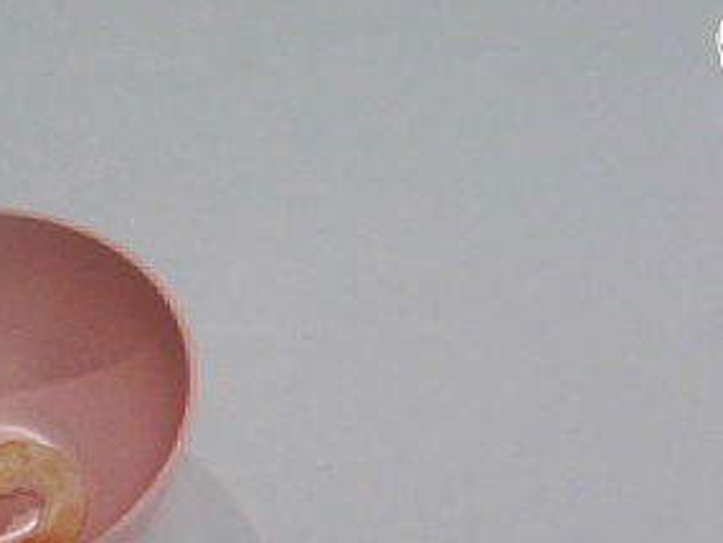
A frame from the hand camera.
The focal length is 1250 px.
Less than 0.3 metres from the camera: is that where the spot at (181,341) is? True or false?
false
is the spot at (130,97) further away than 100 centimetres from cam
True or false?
false
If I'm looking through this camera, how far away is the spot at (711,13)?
approximately 57.4 centimetres
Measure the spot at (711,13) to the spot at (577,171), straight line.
approximately 12.3 centimetres
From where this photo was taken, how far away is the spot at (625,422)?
approximately 43.5 centimetres
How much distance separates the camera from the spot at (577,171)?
approximately 50.7 centimetres
